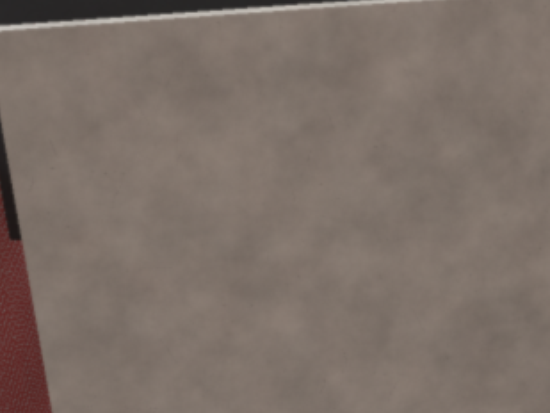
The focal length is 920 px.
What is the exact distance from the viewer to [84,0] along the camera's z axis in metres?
0.980

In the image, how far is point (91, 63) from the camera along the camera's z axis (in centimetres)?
69.7

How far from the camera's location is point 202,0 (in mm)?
946

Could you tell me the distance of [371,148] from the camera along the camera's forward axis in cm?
74.2

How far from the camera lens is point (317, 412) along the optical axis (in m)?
0.829

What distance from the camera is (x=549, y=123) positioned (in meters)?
0.747
